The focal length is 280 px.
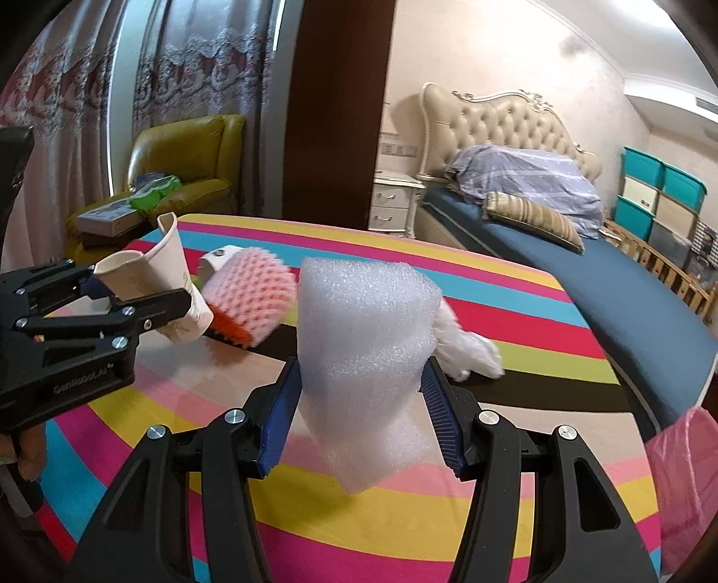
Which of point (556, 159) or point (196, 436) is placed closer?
point (196, 436)

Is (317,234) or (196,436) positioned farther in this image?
(317,234)

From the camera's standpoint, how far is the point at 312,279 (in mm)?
91

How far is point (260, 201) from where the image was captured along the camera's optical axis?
1.701 m

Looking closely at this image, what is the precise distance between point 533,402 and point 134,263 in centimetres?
32.4

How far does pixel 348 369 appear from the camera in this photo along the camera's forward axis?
89 millimetres

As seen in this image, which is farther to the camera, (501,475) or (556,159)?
(556,159)

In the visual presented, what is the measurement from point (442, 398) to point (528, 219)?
4.406 feet

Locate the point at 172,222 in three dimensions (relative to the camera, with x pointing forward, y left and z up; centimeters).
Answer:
(14.2, 12.2, 4.7)

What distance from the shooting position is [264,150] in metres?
1.473

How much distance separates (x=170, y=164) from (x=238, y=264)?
1632 mm

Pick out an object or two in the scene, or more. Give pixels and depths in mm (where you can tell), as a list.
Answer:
- pink foam fruit net (251, 296)
- white foam sheet (366, 359): 89 mm

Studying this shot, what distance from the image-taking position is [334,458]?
0.105m

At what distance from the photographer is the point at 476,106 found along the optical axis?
156.6 cm

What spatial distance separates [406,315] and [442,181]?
1979 mm

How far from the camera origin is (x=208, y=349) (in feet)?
0.721

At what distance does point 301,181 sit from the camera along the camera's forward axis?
745mm

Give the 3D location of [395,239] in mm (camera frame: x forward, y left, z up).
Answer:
(480, -58, 100)
